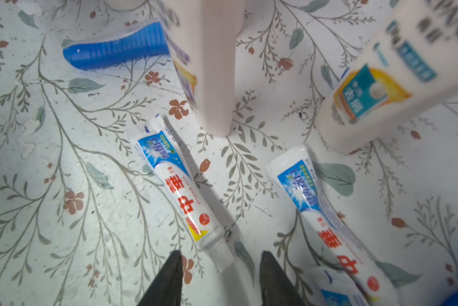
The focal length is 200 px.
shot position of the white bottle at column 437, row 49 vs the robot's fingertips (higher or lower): Higher
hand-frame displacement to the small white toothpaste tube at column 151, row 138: Left 0.051 metres, then up 0.033 metres, then forward 0.067 metres
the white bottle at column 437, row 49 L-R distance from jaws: Right 0.070 metres
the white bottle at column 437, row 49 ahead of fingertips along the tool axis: 0.009 metres
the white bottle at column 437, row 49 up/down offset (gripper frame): Up 0.087 metres
